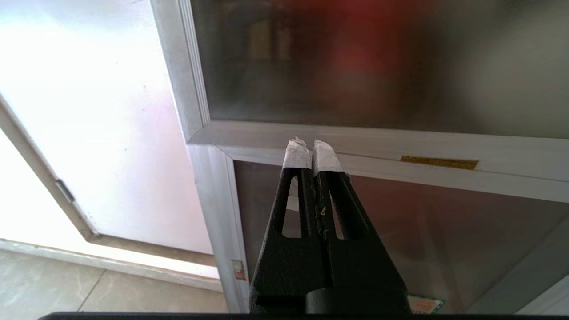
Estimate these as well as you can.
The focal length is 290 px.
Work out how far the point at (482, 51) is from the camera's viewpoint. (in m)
0.284 meters.
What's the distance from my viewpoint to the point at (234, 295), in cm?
71.8 centimeters.
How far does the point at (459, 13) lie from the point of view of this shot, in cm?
26.8 centimeters.
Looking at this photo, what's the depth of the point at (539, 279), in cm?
46.7 centimeters.
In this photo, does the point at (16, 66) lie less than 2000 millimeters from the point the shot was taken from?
Yep.
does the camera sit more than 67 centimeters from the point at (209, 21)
Nope.
